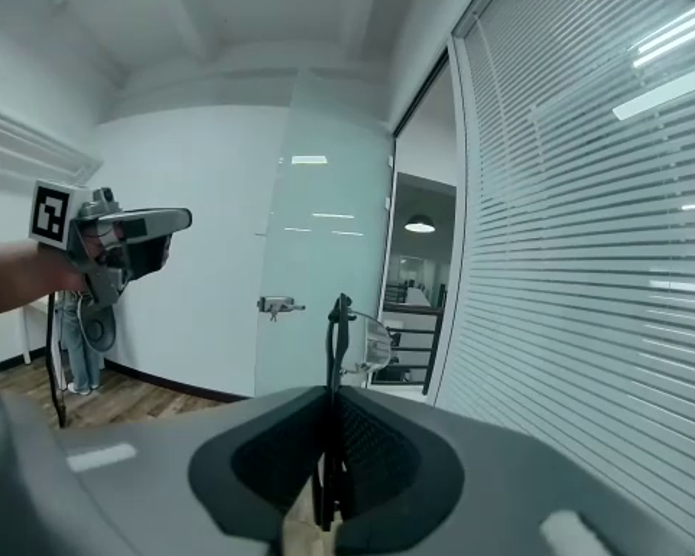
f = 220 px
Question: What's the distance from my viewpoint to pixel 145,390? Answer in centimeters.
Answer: 131.2

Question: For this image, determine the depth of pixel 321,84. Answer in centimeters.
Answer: 105.7

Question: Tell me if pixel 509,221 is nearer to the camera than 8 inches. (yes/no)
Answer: No

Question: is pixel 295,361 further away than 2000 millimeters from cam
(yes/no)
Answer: No

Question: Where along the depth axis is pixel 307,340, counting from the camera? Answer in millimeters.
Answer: 1183

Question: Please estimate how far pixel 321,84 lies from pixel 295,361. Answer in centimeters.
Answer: 164.2

